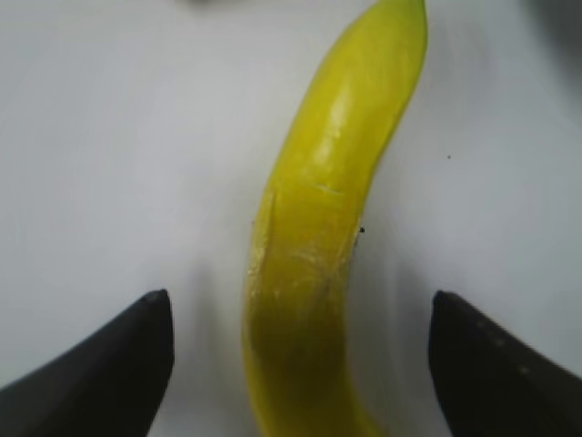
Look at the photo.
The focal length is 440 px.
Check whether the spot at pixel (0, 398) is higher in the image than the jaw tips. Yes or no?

no

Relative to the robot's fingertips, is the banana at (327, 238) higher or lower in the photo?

higher

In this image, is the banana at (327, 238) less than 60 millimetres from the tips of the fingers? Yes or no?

yes

